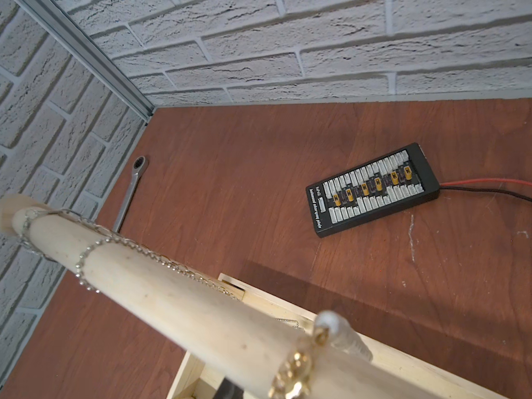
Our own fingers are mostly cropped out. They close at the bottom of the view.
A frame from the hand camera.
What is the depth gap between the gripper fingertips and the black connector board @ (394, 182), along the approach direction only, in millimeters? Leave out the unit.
238
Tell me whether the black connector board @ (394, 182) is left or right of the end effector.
right
